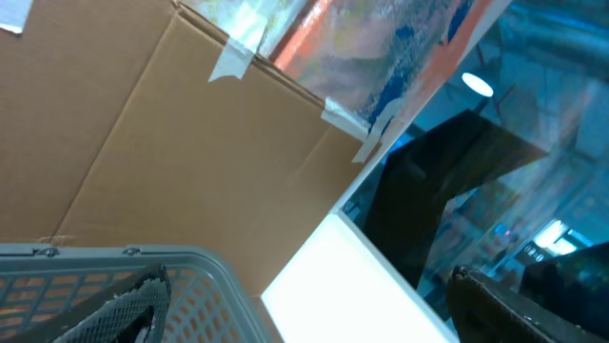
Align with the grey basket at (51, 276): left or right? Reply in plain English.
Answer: With the gripper as reference, the grey basket sits to the left.
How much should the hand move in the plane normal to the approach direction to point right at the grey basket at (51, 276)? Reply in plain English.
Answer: In the end effector's frame, pointing the fingers straight at the grey basket at (51, 276) calls for a shift of 318 millimeters left and 213 millimeters down.
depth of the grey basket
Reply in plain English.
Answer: The grey basket has a depth from the camera of 382 millimeters.
